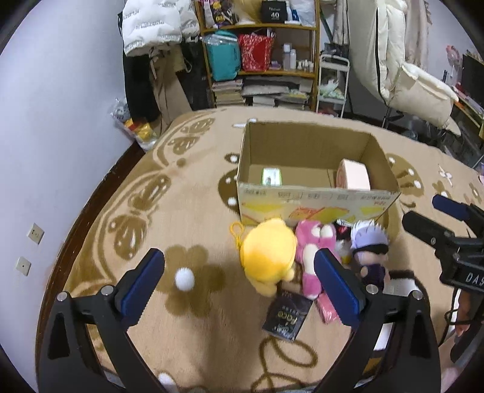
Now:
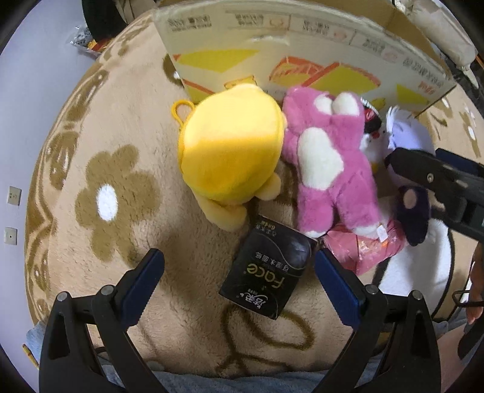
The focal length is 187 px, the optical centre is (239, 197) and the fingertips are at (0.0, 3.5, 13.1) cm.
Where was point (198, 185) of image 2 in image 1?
[252, 274]
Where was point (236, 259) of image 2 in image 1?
[271, 311]
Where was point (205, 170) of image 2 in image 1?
[257, 266]
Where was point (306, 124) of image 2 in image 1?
[307, 242]
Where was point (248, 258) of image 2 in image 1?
[278, 309]
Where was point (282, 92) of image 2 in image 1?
[295, 222]
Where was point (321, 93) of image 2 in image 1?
[315, 224]
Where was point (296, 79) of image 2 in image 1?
[303, 216]
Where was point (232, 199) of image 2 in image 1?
[270, 280]
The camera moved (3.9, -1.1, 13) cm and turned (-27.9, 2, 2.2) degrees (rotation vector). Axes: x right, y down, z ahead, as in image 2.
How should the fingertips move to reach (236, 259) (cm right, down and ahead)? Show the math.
Match in image 1: (271, 311)
Lens distortion: too large to triangulate
Depth by eye ~ 12.1 cm
Right of the camera ~ -0.2 cm
Down from the camera ~ 4.2 cm
From the fingertips = (right, down, depth) - fingertips = (-0.2, 4.2, 12.1) - (0.0, 3.5, 13.1) = (-0.2, 0.7, -1.0) cm
Between the fingers? yes
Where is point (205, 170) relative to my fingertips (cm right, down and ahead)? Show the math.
Match in image 1: (257, 266)
Lens distortion: too large to triangulate
Depth by eye ~ 11.5 cm
Right of the camera = (x - centre x) * depth / focal length = (205 - 239) * 11.5 / 187 = -2.1 cm
Down from the camera = (y - centre y) * depth / focal length = (170 - 197) * 11.5 / 187 = -1.7 cm
From the fingertips = (right, down, depth) - fingertips = (-2.1, -1.7, 11.5) - (0.0, 3.5, 13.1) = (-2.1, -5.2, -1.6) cm
Between the fingers? no
